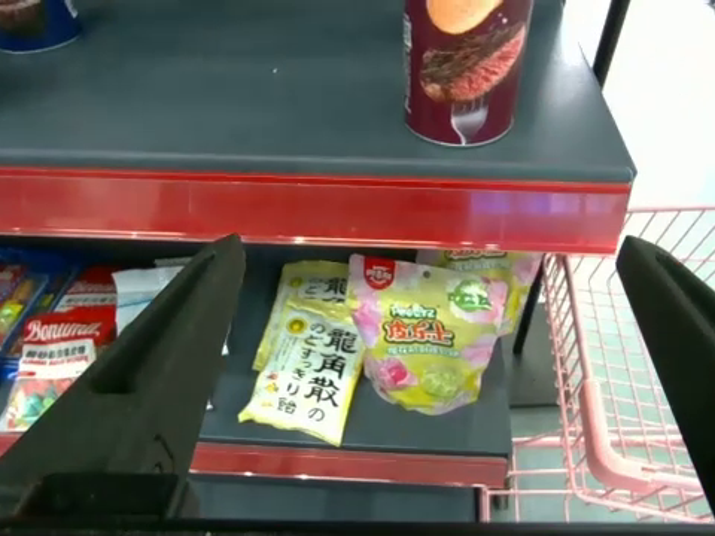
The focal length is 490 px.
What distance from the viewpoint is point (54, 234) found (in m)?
0.309

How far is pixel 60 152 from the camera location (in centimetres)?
30.1

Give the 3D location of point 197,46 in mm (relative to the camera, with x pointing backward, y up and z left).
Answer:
(-402, 179, 129)

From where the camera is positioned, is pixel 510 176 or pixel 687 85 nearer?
pixel 510 176

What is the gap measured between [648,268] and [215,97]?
1.006 ft

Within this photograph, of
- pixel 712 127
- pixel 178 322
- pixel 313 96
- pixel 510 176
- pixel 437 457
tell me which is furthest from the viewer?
pixel 712 127

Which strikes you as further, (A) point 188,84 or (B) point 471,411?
(B) point 471,411

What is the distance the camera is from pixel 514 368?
1139mm

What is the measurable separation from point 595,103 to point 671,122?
7.156ft

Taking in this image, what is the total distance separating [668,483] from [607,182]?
24.2 cm

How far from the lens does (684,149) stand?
192.0cm

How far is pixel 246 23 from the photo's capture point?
17.14 inches

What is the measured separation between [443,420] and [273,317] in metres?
0.273

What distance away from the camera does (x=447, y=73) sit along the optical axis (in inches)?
9.86

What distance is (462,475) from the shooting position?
59.1 cm

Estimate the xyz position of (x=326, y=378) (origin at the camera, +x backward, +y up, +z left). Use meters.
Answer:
(-0.626, -0.143, 0.038)

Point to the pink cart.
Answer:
(572, 358)

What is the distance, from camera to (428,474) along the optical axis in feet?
1.952
